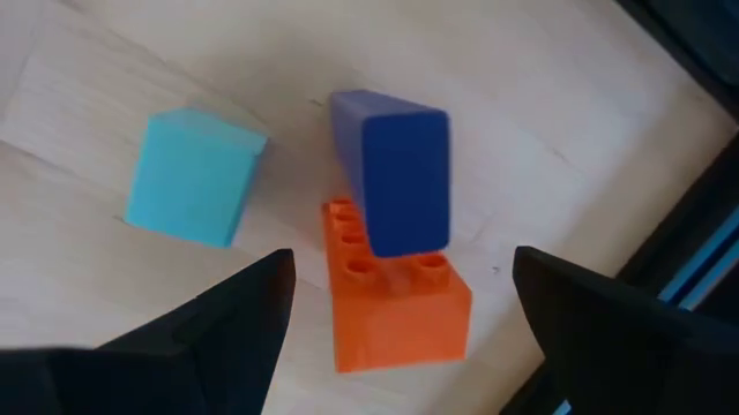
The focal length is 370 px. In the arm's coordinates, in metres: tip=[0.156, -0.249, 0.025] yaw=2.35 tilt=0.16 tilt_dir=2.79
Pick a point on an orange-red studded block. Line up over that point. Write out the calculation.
Orange-red studded block: pixel (393, 289)
Where the gripper would land: (404, 268)
Gap right in the image: about -0.009 m
Gap up in the image: about 0.008 m (measured parallel to the ground, though from here the point appears below the landing spot)
Image right, in the arm's axes = (cos(yaw), sin(yaw)) = (cos(2.35), sin(2.35)) = (-0.703, 0.711)
Image up, in the arm's axes = (-sin(yaw), cos(yaw)) = (-0.711, -0.703)
Move = gap right * image right + gap up * image up = -0.009 * (-0.703, 0.711) + 0.008 * (-0.711, -0.703) = (0.001, -0.012) m
Goal = tip + move = (0.156, -0.249) + (0.001, -0.012) = (0.157, -0.261) m
Length of the move = sqrt(0.001^2 + (-0.012)^2) = 0.012 m
Lined up already (within 0.02 m)? 0.012 < 0.02, so yes
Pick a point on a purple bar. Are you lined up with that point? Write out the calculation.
Purple bar: pixel (393, 172)
Where the gripper would land: (404, 268)
Gap right in the image: about -0.012 m
Gap up in the image: about 0.037 m
Image right, in the arm's axes = (cos(yaw), sin(yaw)) = (cos(2.35), sin(2.35)) = (-0.703, 0.711)
Image up, in the arm's axes = (-sin(yaw), cos(yaw)) = (-0.711, -0.703)
Move = gap right * image right + gap up * image up = -0.012 * (-0.703, 0.711) + 0.037 * (-0.711, -0.703) = (-0.018, -0.035) m
Goal = tip + move = (0.156, -0.249) + (-0.018, -0.035) = (0.138, -0.284) m
Length of the move = sqrt((-0.018)^2 + (-0.035)^2) = 0.039 m
Lined up (within 0.02 m)? 0.039 >= 0.02, so no
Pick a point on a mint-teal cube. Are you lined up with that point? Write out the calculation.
Mint-teal cube: pixel (191, 175)
Where the gripper would land: (404, 268)
Gap right in the image: about -0.055 m
Gap up in the image: about 0.029 m
Image right, in the arm's axes = (cos(yaw), sin(yaw)) = (cos(2.35), sin(2.35)) = (-0.703, 0.711)
Image up, in the arm's axes = (-sin(yaw), cos(yaw)) = (-0.711, -0.703)
Move = gap right * image right + gap up * image up = -0.055 * (-0.703, 0.711) + 0.029 * (-0.711, -0.703) = (0.018, -0.059) m
Goal = tip + move = (0.156, -0.249) + (0.018, -0.059) = (0.174, -0.308) m
Length of the move = sqrt(0.018^2 + (-0.059)^2) = 0.062 m
Lined up (within 0.02 m)? 0.062 >= 0.02, so no
